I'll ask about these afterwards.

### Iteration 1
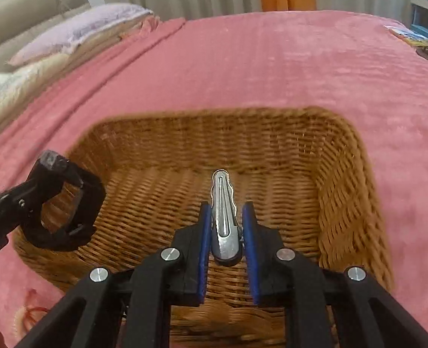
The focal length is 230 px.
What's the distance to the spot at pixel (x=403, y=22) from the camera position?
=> 107.7 cm
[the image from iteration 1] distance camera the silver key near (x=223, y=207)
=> 11.9 cm
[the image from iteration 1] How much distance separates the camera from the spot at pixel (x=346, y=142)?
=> 15.6 cm

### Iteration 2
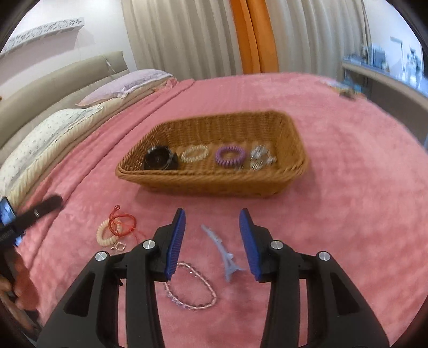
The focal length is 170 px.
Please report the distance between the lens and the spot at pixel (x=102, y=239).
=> 20.4 cm
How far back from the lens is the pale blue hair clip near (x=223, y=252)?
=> 16.6 cm
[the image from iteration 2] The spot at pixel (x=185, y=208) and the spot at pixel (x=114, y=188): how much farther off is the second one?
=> 7.2 cm
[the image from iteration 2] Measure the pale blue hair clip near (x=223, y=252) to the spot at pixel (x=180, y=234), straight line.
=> 8.4 cm
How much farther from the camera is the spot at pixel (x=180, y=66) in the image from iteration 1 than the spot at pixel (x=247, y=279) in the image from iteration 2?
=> 37.6 cm
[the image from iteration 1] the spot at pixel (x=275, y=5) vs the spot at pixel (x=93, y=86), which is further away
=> the spot at pixel (x=275, y=5)
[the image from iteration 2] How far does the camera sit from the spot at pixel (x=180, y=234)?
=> 10.2 cm
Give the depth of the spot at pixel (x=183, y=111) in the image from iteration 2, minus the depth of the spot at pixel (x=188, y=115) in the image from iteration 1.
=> 37.3 cm
